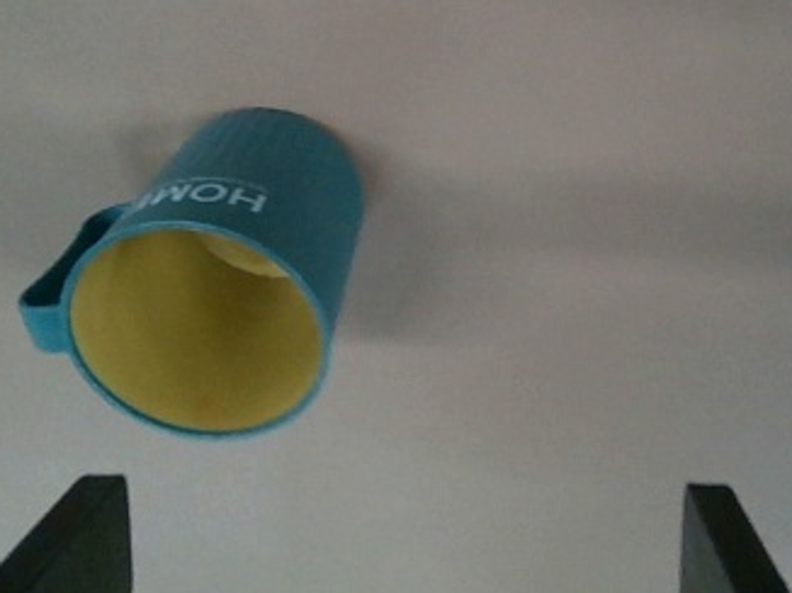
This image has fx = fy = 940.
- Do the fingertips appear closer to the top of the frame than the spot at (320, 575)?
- Yes.
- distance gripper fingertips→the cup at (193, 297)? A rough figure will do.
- 0.22 metres.
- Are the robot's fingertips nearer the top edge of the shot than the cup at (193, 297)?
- No.
